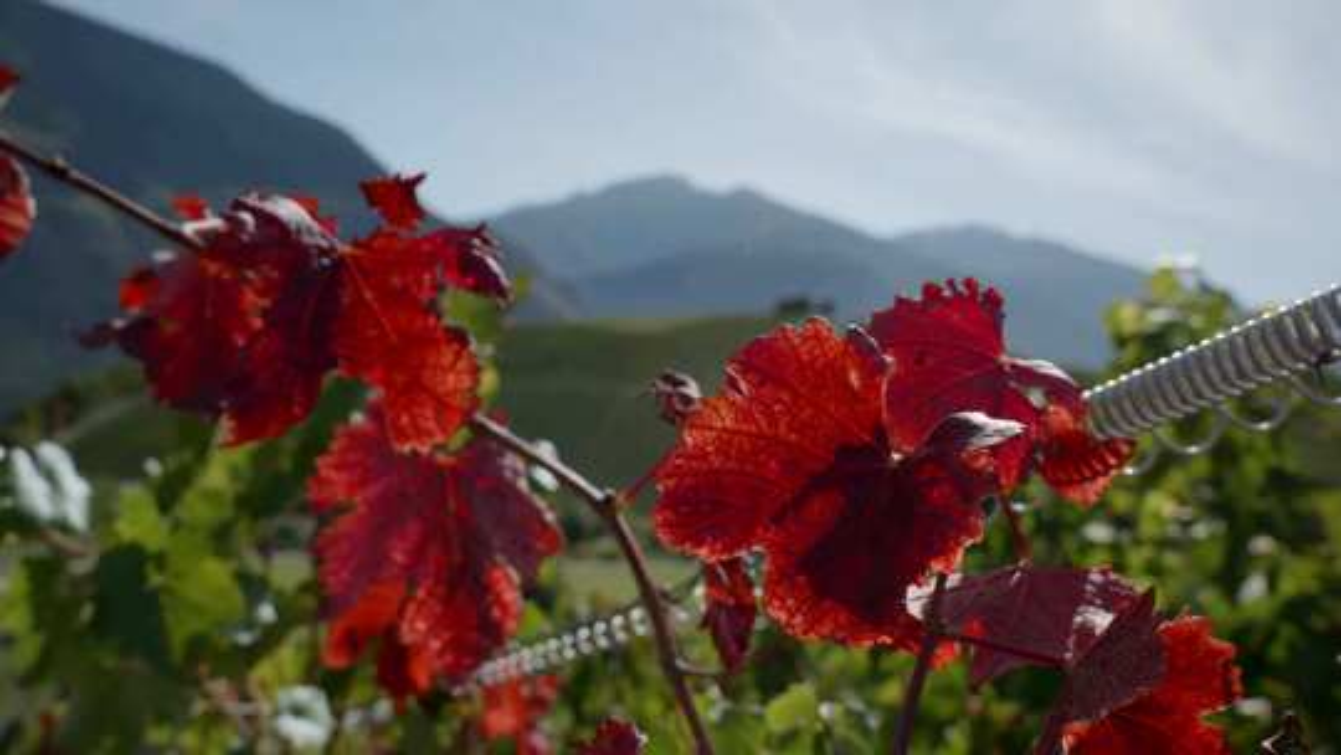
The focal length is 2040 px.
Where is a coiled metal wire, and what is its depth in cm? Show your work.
Location: (1225, 373)
Endpoints: (1091, 428), (1339, 326)
Size in pixels = sqrt((1339 - 1091)^2 + (428 - 326)^2) = 268 px
Physical size: about 11.0 cm
Distance = focal length * physical size / size in pixels = 2040 * 11.0 / 268 = 83.7 cm
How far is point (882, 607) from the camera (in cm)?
71.5
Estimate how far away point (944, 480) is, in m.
0.716
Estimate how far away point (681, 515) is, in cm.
72.9
